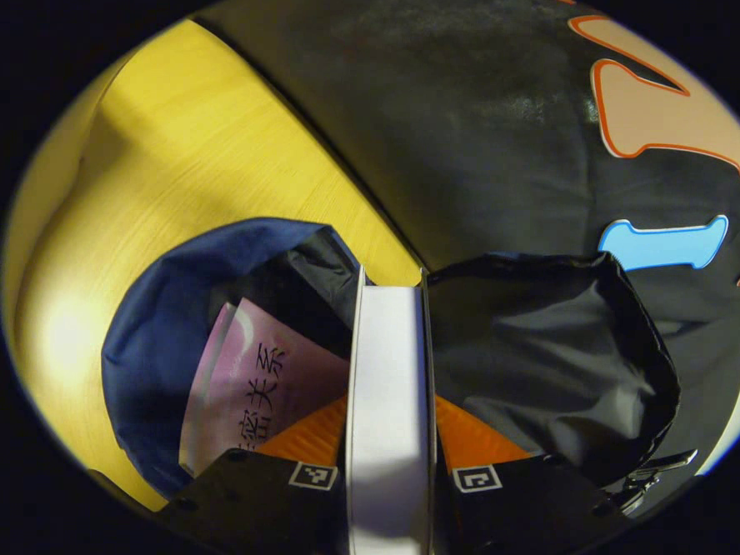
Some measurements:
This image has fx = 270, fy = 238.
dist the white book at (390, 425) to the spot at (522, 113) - 303 mm
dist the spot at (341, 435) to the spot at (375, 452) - 17 mm
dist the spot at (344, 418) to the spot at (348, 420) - 12 mm
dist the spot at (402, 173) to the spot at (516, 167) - 143 mm
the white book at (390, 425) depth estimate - 101 mm
